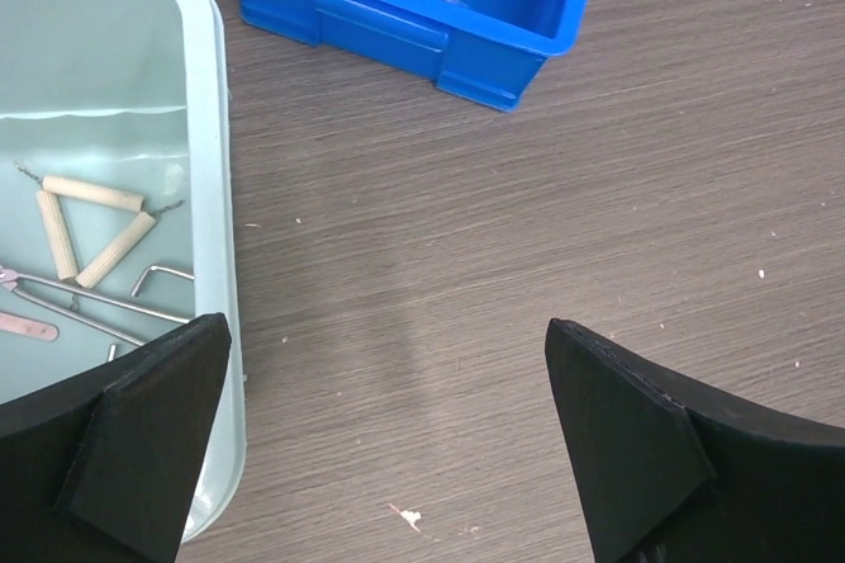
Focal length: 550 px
Q: Left/right offset of the blue bin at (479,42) with respect to the end effector?
A: Estimate: 49 mm right.
Q: Along the gripper's pointing direction, would the blue bin lie beyond a 300 mm advance? Yes or no?
A: no
